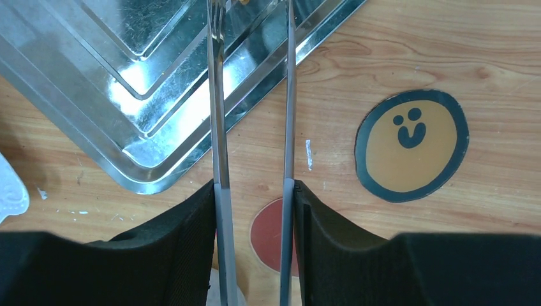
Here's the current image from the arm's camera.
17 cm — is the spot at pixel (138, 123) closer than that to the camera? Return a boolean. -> False
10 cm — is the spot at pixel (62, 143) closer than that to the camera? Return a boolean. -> False
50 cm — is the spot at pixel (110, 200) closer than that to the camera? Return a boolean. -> True
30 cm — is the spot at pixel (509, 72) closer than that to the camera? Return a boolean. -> True
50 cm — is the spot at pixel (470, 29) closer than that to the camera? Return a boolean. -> True
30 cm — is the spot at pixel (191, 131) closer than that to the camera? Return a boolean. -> True
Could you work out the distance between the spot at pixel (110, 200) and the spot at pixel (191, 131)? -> The vector from the spot at pixel (110, 200) to the spot at pixel (191, 131) has a length of 10.7 cm.
